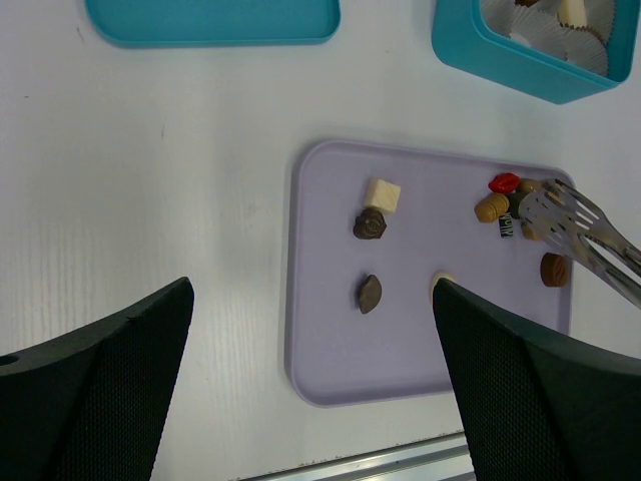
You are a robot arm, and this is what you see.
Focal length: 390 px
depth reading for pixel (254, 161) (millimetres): 307
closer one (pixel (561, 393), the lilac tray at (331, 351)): pixel (561, 393)
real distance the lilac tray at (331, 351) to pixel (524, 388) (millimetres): 256
